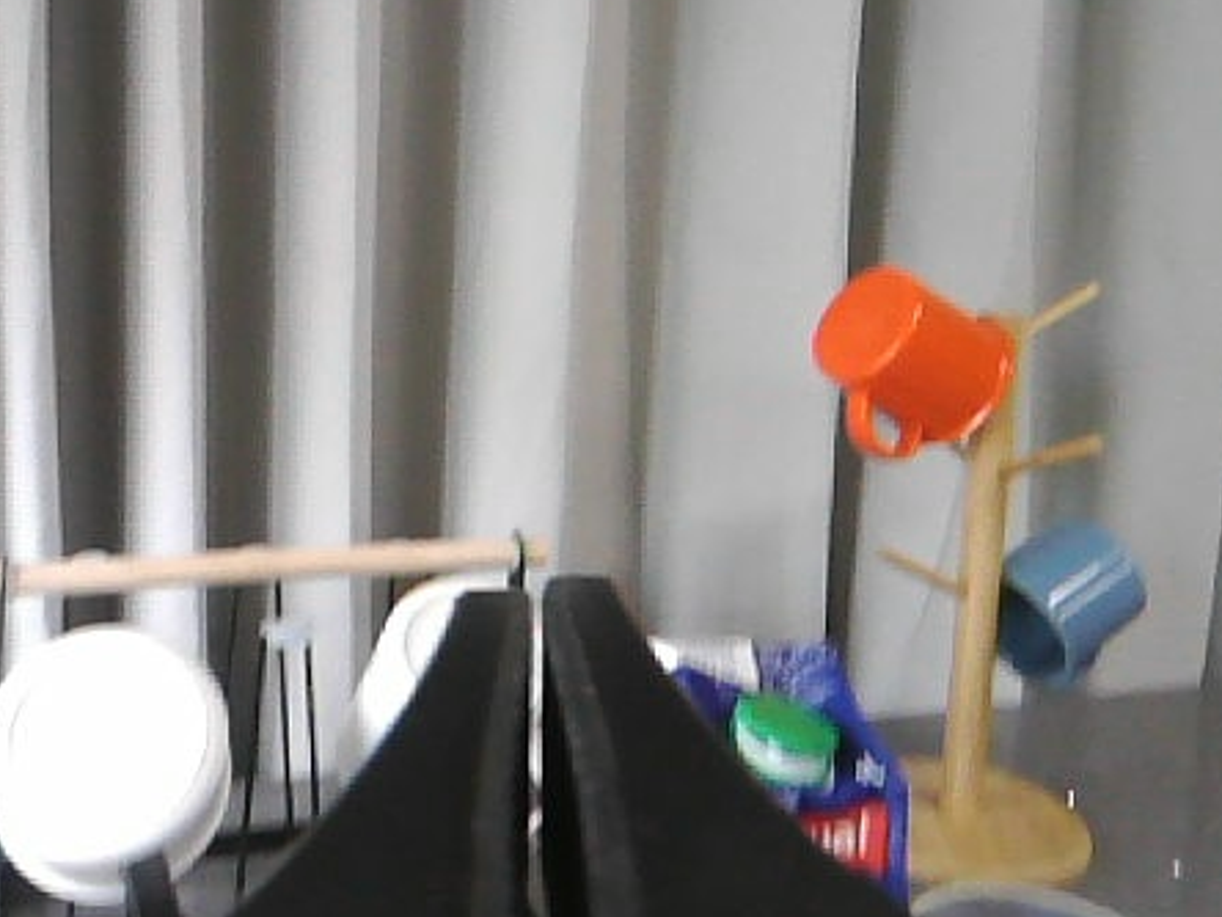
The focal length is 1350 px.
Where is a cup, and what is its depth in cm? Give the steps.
Position in the image: (917, 362)
Edges: (818, 323), (986, 418)
Size in the image = sqrt((986 - 818)^2 + (418 - 323)^2) = 193 px
Real size: about 9.1 cm
Distance = focal length * real size / size in the image = 1350 * 9.1 / 193 = 63.7 cm
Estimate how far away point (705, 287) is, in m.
0.80
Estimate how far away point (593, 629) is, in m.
0.11
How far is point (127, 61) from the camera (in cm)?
67.4
